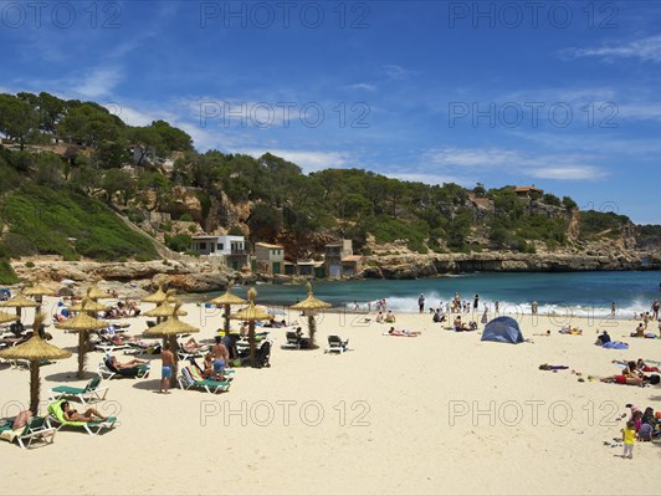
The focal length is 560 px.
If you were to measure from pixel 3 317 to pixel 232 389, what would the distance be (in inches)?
269

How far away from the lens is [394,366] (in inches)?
675

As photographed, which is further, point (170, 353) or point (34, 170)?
point (34, 170)

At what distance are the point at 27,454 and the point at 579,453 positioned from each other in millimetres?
9324

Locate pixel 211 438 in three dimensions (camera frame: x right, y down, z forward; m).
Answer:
(-2.16, 3.46, 10.18)

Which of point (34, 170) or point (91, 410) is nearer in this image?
point (91, 410)

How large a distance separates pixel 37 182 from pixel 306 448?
5820 centimetres

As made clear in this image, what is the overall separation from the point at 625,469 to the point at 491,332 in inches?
535

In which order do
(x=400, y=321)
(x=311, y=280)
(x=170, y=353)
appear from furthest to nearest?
(x=311, y=280) > (x=400, y=321) > (x=170, y=353)

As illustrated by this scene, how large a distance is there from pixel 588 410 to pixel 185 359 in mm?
11074

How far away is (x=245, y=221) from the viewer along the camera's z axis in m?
77.4

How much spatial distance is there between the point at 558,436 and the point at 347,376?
622cm

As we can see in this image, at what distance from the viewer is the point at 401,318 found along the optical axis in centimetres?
3072

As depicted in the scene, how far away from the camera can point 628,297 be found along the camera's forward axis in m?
50.7

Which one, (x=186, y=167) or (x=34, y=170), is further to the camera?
(x=186, y=167)

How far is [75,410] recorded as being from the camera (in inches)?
418

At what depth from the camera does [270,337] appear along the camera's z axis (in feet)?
73.6

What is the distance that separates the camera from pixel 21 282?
118ft

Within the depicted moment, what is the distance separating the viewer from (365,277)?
79.2m

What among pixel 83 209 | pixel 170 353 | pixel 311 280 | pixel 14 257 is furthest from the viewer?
pixel 311 280

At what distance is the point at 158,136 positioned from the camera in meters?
79.1

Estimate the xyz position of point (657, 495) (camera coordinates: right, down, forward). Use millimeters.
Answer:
(4695, 3548, 8129)

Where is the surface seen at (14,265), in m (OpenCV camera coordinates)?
(-22.64, 1.25, 39.84)
